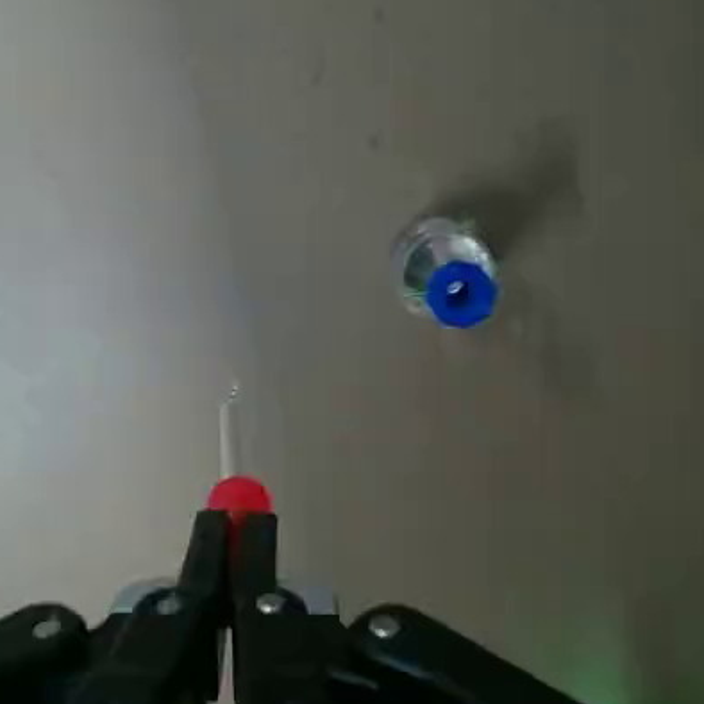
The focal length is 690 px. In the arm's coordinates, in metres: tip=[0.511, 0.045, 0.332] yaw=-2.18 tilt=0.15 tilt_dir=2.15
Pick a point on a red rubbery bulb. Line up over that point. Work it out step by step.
Red rubbery bulb: pixel (240, 495)
Spot straight below the gripper: (294, 260)
Offset right in the image ≈ 0.000 m
Offset up in the image ≈ 0.006 m, ignoring height (the point only appears below the landing spot because of the viewpoint)
Image right, in the arm's axes = (cos(yaw), sin(yaw)) = (cos(-2.18), sin(-2.18)) = (-0.572, -0.820)
Image up, in the arm's axes = (-sin(yaw), cos(yaw)) = (0.820, -0.572)
Move = offset right × image right + offset up × image up = 0.000 × (-0.572, -0.820) + 0.006 × (0.820, -0.572) = (0.005, -0.003) m
New position = tip + move = (0.511, 0.045) + (0.005, -0.003) = (0.516, 0.042) m
Distance to move = √(0.005² + (-0.003)²) = 0.006 m
Already lined up (within 0.02 m)? 0.006 < 0.02, so yes
